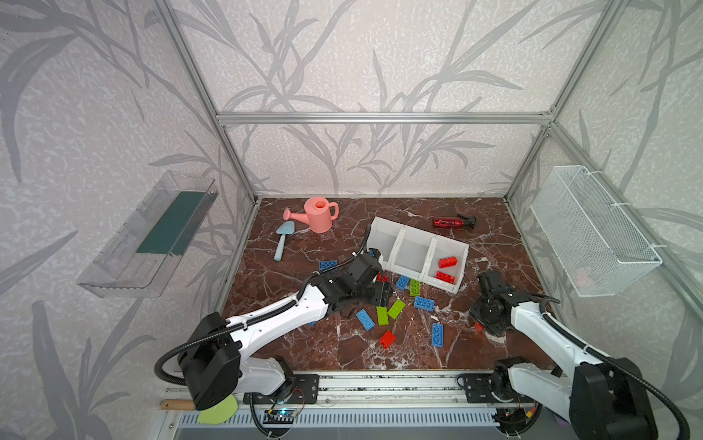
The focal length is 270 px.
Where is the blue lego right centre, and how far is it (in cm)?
(420, 303), 89.7 cm
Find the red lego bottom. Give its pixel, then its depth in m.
(388, 338), 0.816 m
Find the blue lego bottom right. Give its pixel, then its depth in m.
(438, 329), 0.840 m
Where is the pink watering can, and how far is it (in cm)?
(320, 214), 102.6 cm
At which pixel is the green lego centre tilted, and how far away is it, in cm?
(395, 309), 89.3 cm
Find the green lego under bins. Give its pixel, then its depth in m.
(414, 285), 0.935 m
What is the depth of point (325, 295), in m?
0.551
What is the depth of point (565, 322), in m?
0.921
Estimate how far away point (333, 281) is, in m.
0.591
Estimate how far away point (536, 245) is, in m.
1.086
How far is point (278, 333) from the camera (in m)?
0.483
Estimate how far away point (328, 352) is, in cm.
81.7
